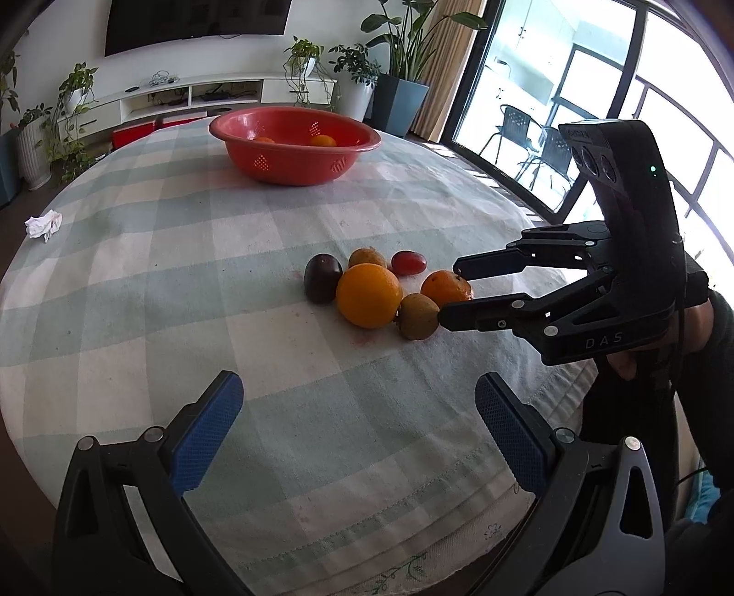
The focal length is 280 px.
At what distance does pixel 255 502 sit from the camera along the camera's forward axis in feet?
0.30

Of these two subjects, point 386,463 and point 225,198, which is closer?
point 386,463

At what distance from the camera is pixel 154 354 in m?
0.13

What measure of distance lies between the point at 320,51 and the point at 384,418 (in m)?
2.23

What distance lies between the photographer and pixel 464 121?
91.44 inches

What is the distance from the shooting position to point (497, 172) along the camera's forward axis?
210.7cm

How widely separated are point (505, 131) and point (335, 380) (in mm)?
2844

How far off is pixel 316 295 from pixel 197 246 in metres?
0.10

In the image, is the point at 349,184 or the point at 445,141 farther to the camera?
the point at 445,141

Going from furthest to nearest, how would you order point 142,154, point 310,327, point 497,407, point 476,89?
1. point 476,89
2. point 142,154
3. point 310,327
4. point 497,407

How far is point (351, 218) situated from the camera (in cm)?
25.9

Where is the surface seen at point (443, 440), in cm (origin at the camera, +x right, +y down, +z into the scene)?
(4.5, 7.8, 13.0)

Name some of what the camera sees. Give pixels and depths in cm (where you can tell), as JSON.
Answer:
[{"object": "tangerine", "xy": [446, 288], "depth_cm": 17.9}, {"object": "dark plum", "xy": [322, 278], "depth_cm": 17.1}, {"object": "red oval fruit", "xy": [408, 263], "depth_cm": 21.3}, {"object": "red basket", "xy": [294, 163], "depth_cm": 23.9}, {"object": "crumpled white tissue", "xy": [44, 224]}, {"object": "checked cloth", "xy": [184, 275], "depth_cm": 17.0}]

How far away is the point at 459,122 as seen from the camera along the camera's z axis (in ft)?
7.54

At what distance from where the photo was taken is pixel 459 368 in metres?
0.17

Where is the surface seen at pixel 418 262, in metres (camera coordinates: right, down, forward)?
(0.047, -0.024, 0.215)

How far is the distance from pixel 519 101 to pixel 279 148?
9.126ft

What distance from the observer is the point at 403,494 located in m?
0.11
